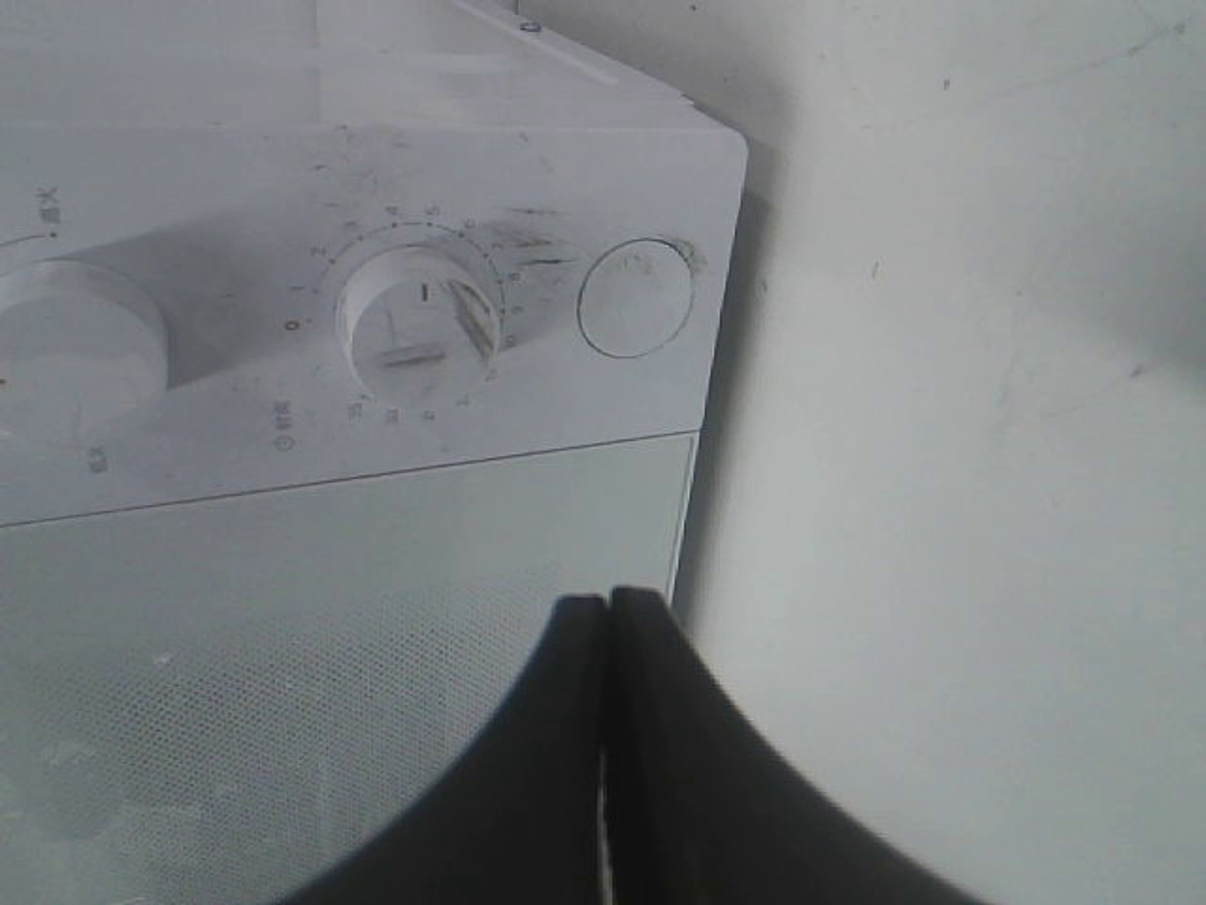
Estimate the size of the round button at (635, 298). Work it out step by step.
Actual size ~ 3.3 cm
Opposite edges: (635, 242), (635, 357)
Size in pixels = 357 - 242 = 115 px
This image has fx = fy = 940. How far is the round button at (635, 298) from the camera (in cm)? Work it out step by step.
Distance from the camera = focal length * actual size / size in pixels = 940 * 3.3 / 115 = 27.0 cm
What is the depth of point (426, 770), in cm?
31.7
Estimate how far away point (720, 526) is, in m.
0.322
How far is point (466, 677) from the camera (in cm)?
30.5
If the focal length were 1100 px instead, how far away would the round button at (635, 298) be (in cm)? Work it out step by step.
Distance from the camera = focal length * actual size / size in pixels = 1100 * 3.3 / 115 = 31.6 cm
